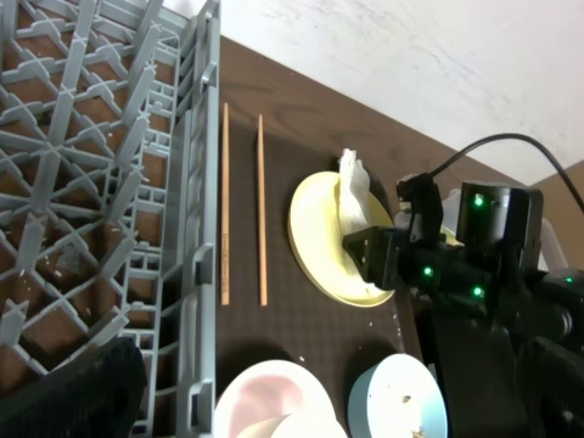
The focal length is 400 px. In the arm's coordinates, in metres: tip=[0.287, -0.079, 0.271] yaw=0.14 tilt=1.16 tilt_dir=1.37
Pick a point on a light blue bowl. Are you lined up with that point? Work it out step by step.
Light blue bowl: at (399, 377)
Where the gripper would land if it went straight down: (86, 433)
Error right in the picture ~ 0.304 m
Error up in the picture ~ 0.076 m
Picture right, in the arm's axes = (cos(yaw), sin(yaw)) = (cos(0.14), sin(0.14)) = (0.990, 0.140)
Picture up, in the arm's axes = (-sin(yaw), cos(yaw)) = (-0.140, 0.990)
Move = error right * picture right + error up * picture up = 0.304 * (0.990, 0.140) + 0.076 * (-0.140, 0.990) = (0.290, 0.118) m
Goal = tip + move = (0.287, -0.079) + (0.290, 0.118) = (0.577, 0.039) m
Length of the move = sqrt(0.290**2 + 0.118**2) = 0.313 m
Lined up (within 0.02 m)? 0.313 >= 0.02, so no
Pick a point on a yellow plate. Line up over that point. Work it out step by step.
Yellow plate: at (313, 220)
Where the gripper would land if it went straight down: (86, 433)
Error right in the picture ~ 0.180 m
Error up in the picture ~ 0.246 m
Picture right, in the arm's axes = (cos(yaw), sin(yaw)) = (cos(0.14), sin(0.14)) = (0.990, 0.140)
Picture up, in the arm's axes = (-sin(yaw), cos(yaw)) = (-0.140, 0.990)
Move = error right * picture right + error up * picture up = 0.180 * (0.990, 0.140) + 0.246 * (-0.140, 0.990) = (0.144, 0.269) m
Goal = tip + move = (0.287, -0.079) + (0.144, 0.269) = (0.431, 0.190) m
Length of the move = sqrt(0.144**2 + 0.269**2) = 0.305 m
Already lined up (within 0.02 m)? 0.305 >= 0.02, so no
